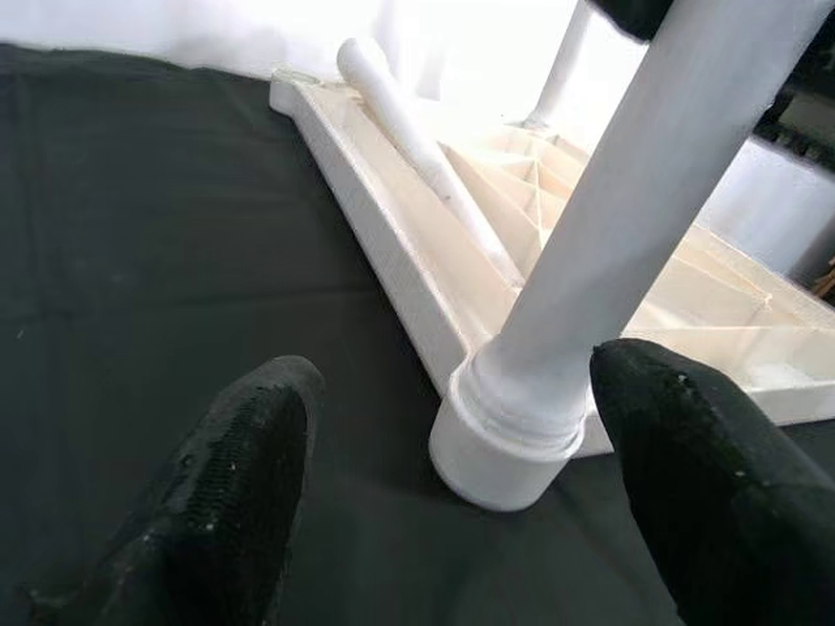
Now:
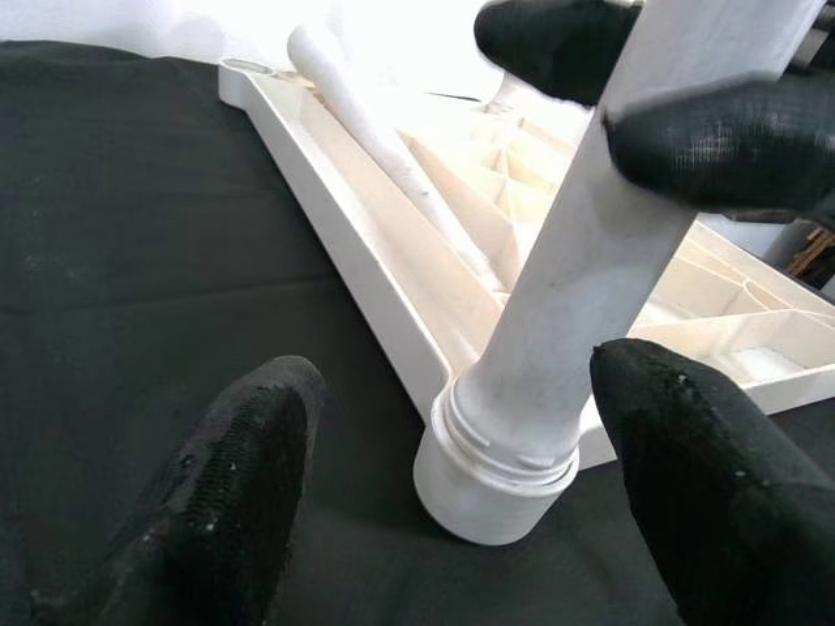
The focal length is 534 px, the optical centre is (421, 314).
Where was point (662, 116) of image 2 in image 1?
moved
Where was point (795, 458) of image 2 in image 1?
on the gripper
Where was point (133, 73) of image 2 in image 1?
[179, 83]
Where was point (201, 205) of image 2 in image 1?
[246, 208]
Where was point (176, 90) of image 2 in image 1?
[219, 100]
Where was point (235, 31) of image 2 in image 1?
[275, 46]
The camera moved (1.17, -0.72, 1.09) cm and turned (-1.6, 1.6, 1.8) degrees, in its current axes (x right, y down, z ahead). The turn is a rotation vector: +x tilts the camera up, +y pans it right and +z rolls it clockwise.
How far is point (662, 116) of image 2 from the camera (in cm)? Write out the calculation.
In image 1: it moved, so can't triangulate
Estimated depth ~ 10.2 cm
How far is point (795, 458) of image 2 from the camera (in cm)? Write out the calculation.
In image 1: it moves with the camera, so can't triangulate
Estimated depth ~ 6.2 cm
